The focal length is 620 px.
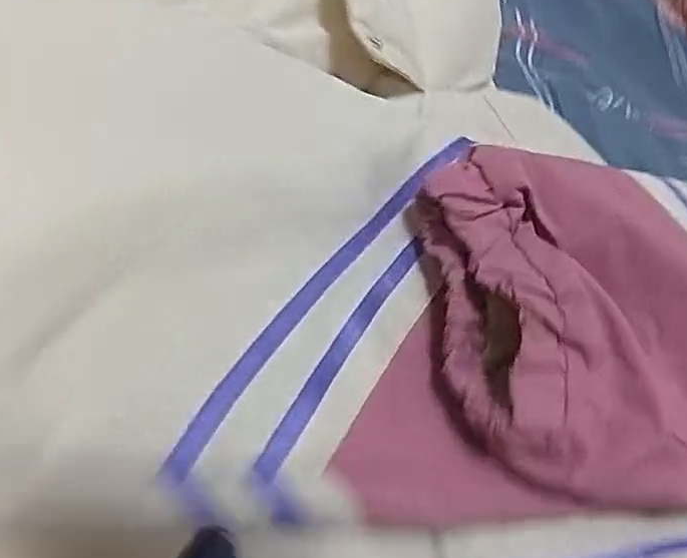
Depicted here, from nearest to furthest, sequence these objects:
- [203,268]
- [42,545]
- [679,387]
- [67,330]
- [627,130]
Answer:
[42,545] < [67,330] < [203,268] < [679,387] < [627,130]

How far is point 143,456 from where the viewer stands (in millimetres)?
154

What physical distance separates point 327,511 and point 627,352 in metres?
0.12

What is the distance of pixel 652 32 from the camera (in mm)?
718

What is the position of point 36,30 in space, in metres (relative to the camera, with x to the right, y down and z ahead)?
(-0.128, -0.102, 0.214)

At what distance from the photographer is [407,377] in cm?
20.2

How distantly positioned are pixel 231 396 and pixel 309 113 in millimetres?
113

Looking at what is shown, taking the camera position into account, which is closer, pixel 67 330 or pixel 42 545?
pixel 42 545

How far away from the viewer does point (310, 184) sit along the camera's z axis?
0.722 feet

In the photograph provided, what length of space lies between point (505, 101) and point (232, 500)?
0.986ft

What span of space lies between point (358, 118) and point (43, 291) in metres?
0.14

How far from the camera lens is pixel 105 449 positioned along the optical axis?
6.07 inches

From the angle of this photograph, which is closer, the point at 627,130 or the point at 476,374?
the point at 476,374

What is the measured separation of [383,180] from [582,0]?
1.903 ft

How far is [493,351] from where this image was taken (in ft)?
0.66

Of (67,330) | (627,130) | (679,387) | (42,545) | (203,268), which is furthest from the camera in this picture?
(627,130)

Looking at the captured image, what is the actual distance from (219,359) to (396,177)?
0.11m

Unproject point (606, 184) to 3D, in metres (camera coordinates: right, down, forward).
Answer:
(0.110, -0.043, 0.245)

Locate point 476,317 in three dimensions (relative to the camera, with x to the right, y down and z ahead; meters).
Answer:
(0.045, 0.013, 0.207)

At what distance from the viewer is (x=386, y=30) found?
314mm

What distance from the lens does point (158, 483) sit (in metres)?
0.15

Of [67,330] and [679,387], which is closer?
[67,330]

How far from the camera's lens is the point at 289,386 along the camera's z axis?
7.15 inches
